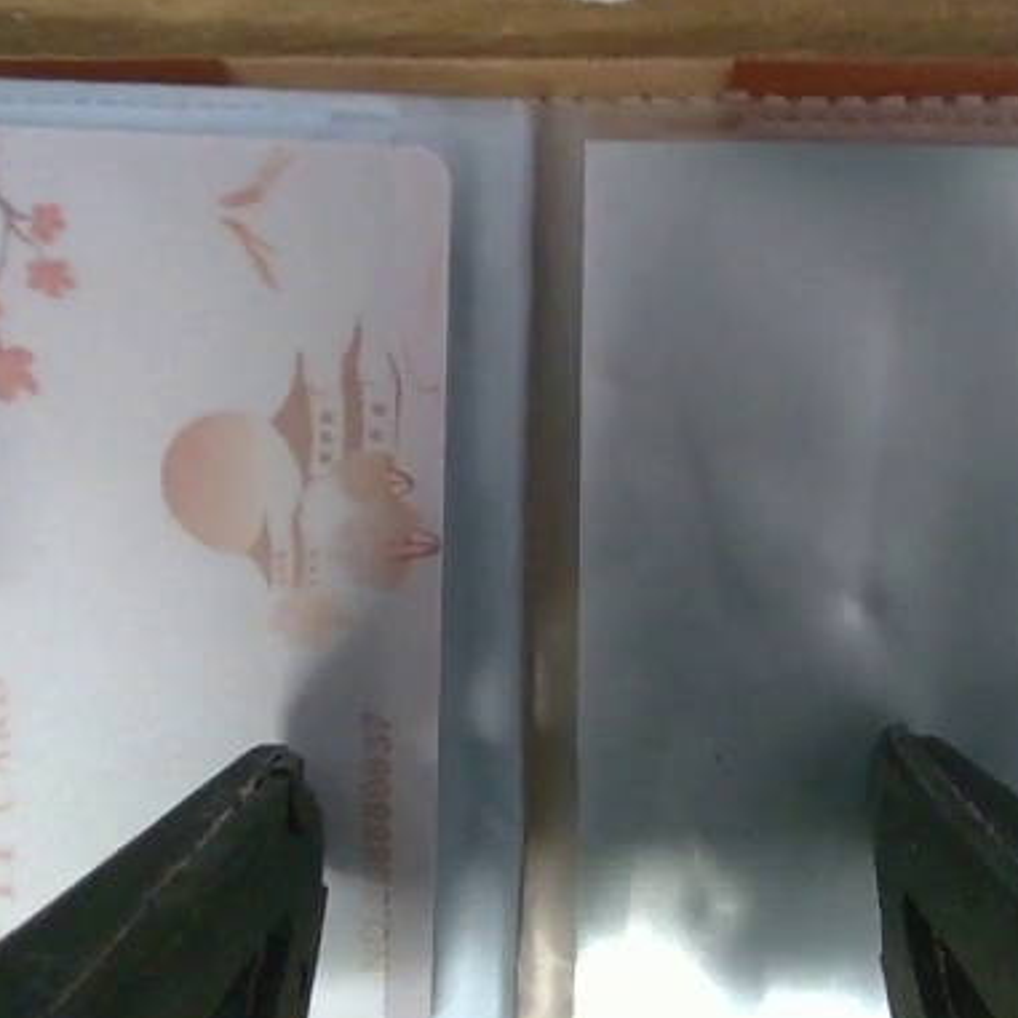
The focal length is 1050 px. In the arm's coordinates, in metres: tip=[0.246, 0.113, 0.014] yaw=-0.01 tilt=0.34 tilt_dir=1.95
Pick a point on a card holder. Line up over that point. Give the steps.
Card holder: pixel (981, 410)
Going straight down, the gripper lands at: (602, 781)
Gap right in the picture ≈ 0.034 m
Gap up in the picture ≈ 0.036 m
Picture right, in the arm's axes = (cos(yaw), sin(yaw)) = (cos(-0.01), sin(-0.01)) = (1.000, -0.010)
Picture up, in the arm's axes = (-sin(yaw), cos(yaw)) = (0.010, 1.000)
Move = gap right * picture right + gap up * picture up = 0.034 * (1.000, -0.010) + 0.036 * (0.010, 1.000) = (0.034, 0.036) m
Goal = tip + move = (0.246, 0.113) + (0.034, 0.036) = (0.280, 0.149) m
Distance to move = sqrt(0.034^2 + 0.036^2) = 0.050 m
Lined up already (within 0.02 m)? 0.050 >= 0.02, so no
